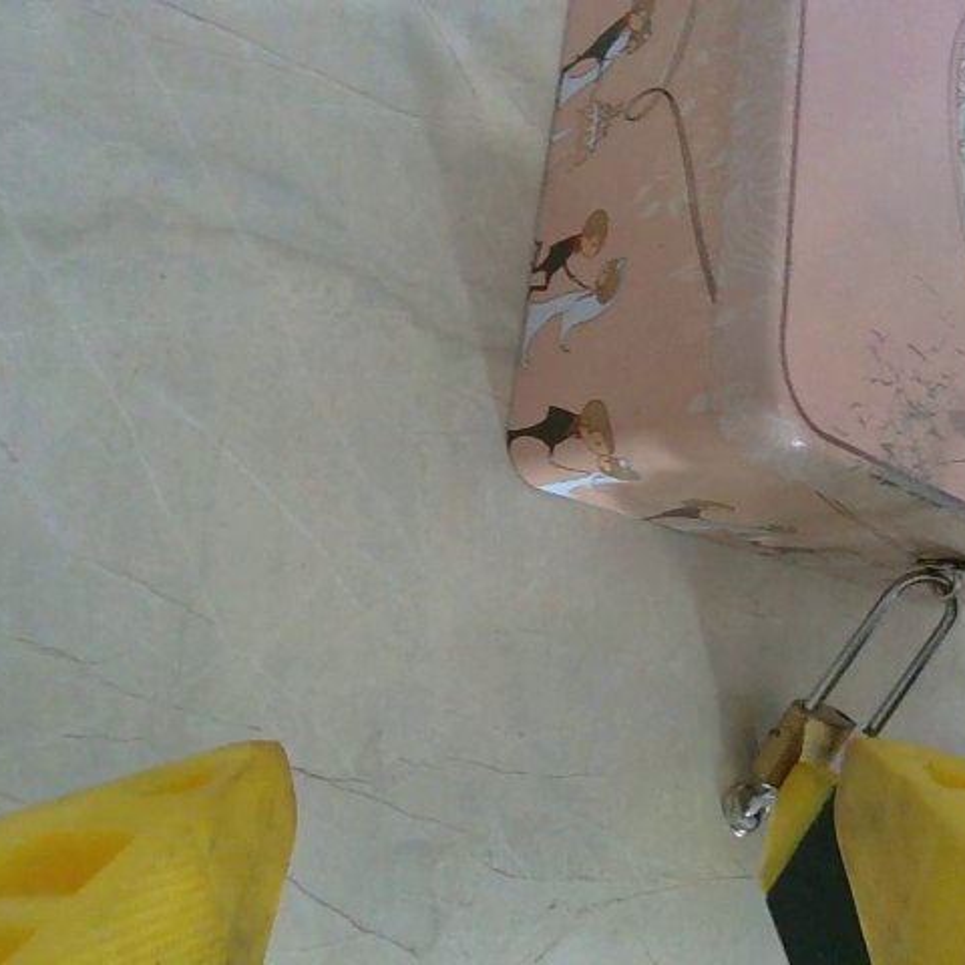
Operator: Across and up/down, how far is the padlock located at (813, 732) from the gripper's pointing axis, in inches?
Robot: Move the gripper 3 in right and 4 in down.
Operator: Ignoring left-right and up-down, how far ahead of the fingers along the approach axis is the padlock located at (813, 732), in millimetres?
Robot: It's 107 mm.
